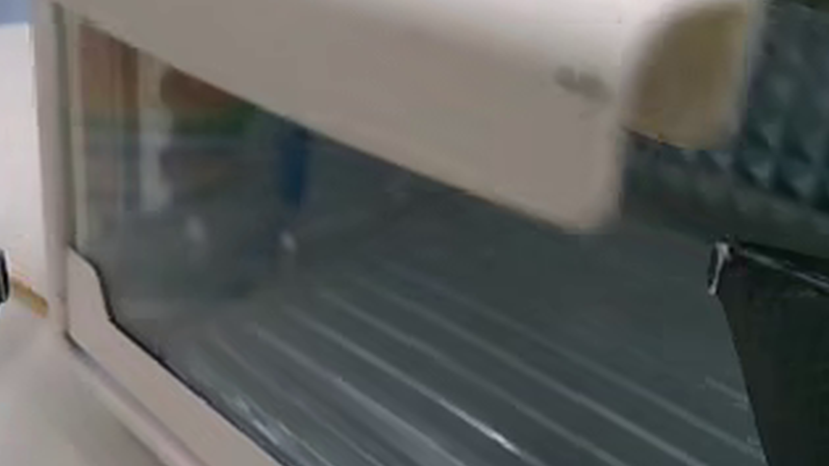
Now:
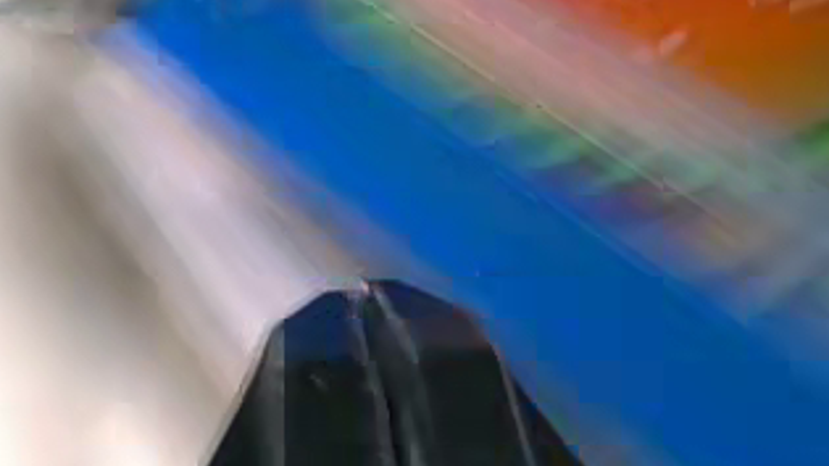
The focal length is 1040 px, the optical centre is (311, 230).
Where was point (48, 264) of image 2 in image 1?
out of view
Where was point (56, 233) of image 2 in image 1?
out of view
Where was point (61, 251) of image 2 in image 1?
out of view
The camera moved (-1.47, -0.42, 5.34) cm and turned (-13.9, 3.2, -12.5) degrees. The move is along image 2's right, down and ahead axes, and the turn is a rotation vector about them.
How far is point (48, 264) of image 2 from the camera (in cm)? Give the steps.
In image 1: out of view, so can't triangulate
Estimated depth ≈ 21.4 cm
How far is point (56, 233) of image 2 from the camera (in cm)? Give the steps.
In image 1: out of view, so can't triangulate
Estimated depth ≈ 22.1 cm
